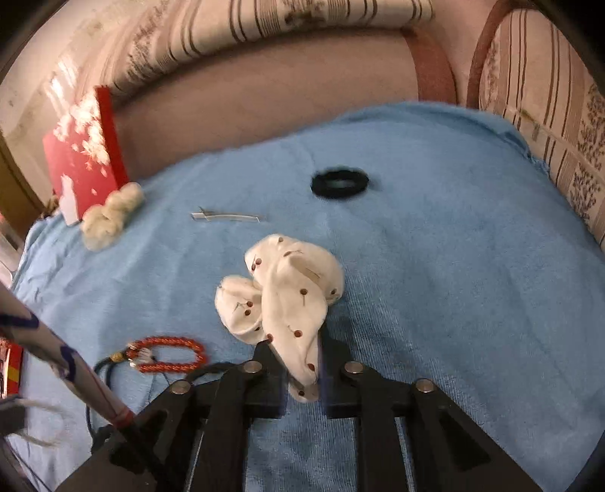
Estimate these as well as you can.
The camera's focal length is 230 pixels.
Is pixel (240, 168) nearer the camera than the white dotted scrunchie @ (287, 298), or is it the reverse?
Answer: The white dotted scrunchie @ (287, 298).
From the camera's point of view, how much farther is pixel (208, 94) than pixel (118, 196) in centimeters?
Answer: 4.4 cm.
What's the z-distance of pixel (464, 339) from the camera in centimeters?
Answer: 10.7 cm.
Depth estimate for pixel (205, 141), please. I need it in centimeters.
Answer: 34.9 cm.
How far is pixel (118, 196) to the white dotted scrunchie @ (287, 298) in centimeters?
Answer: 31.9 cm.
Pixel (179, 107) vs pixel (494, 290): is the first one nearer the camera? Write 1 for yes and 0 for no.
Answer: 0
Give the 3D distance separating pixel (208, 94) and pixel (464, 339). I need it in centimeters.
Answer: 45.2 cm.
